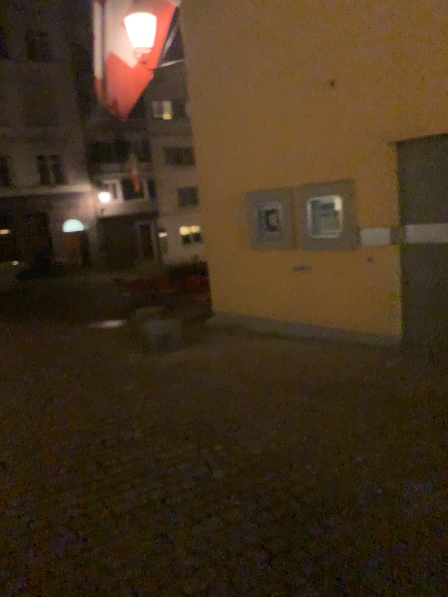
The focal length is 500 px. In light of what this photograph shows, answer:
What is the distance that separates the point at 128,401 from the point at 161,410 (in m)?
0.43

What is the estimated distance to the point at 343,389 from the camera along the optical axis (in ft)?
14.0

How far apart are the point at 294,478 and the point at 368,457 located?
51cm

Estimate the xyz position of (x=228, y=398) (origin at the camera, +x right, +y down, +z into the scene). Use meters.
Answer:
(0.05, 0.91, 4.29)

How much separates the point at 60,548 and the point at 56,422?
1.77m

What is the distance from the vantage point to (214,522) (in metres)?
2.52

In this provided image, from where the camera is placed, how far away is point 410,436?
129 inches

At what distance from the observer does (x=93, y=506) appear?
2.76m

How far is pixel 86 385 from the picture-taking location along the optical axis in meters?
5.00

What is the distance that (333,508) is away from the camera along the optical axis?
256 centimetres

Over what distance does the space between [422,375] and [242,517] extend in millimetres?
2407

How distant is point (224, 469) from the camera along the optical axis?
306 cm

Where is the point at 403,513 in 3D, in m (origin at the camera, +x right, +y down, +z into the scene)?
(0.89, 1.08, 2.47)

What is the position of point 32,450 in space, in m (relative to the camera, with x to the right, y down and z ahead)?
(-1.36, 1.13, 3.60)

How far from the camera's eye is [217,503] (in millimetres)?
2682

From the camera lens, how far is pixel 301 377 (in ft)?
15.3
